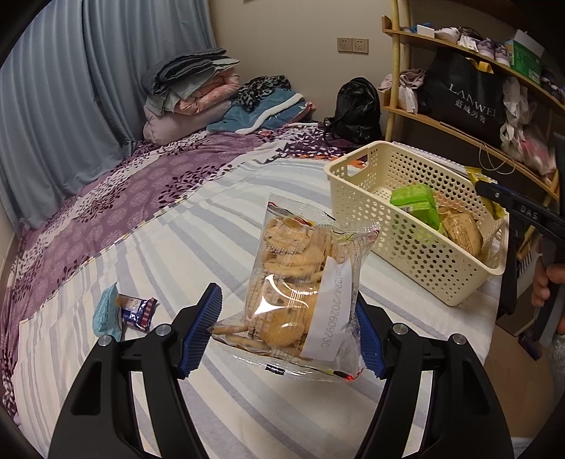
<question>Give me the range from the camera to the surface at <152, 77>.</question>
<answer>Approx. 82.0 cm.</answer>
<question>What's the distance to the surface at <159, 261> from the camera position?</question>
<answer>Approx. 36.6 cm.</answer>
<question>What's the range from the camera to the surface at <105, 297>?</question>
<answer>Approx. 24.1 cm.</answer>
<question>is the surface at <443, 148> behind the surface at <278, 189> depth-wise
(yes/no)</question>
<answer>Yes.</answer>
